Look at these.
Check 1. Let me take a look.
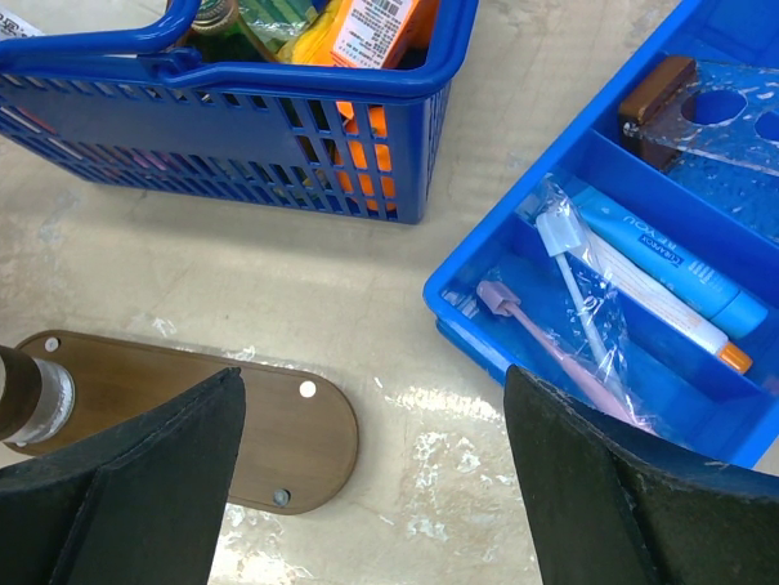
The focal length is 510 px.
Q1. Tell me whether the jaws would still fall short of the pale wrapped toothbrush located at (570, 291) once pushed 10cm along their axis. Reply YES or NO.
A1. YES.

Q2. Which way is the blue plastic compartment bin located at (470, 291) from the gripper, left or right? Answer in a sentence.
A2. With the gripper as reference, the blue plastic compartment bin located at (470, 291) sits to the right.

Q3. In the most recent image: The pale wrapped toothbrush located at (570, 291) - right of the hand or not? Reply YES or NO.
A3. YES.

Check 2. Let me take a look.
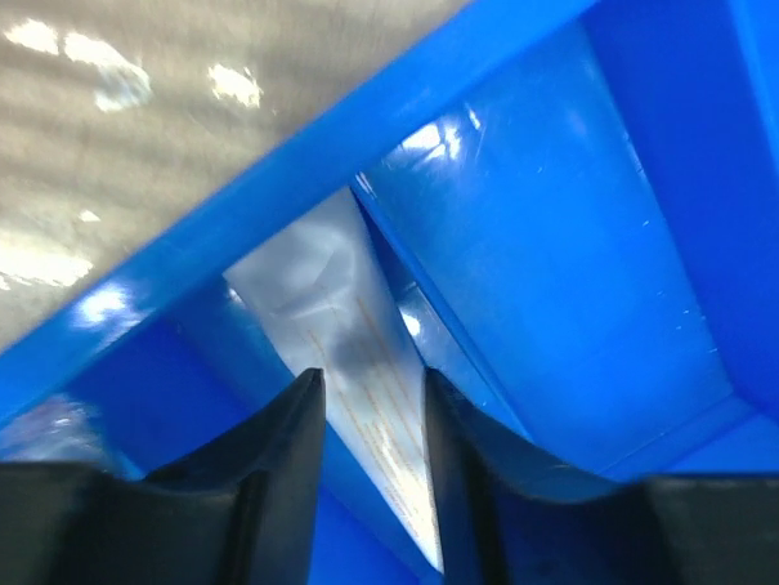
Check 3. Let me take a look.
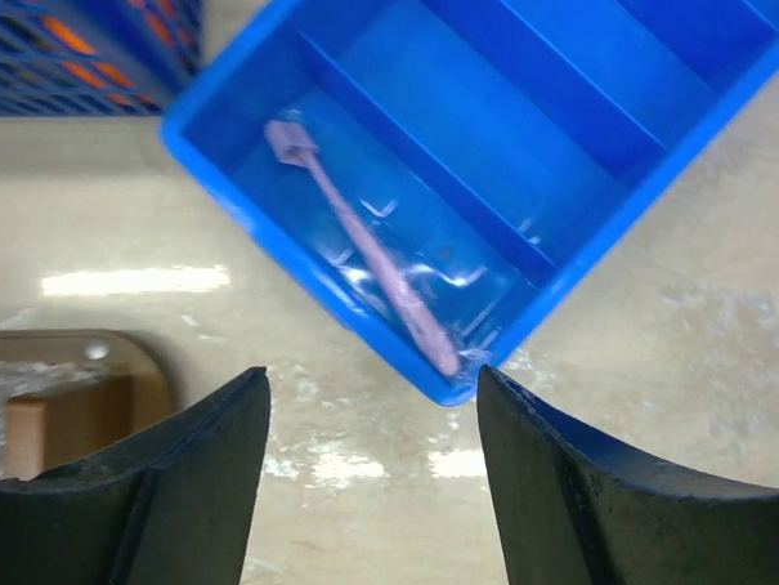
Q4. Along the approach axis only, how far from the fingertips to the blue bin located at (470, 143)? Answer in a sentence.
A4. To be level with the blue bin located at (470, 143), the gripper must still advance 20.2cm.

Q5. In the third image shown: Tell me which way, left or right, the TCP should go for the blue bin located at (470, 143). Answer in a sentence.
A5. The blue bin located at (470, 143) is positioned to the gripper's right.

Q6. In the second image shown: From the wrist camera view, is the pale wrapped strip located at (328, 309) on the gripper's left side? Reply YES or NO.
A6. YES.

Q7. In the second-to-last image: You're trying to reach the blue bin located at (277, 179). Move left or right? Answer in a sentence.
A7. To bring the tool in line with the blue bin located at (277, 179), nudge it left.

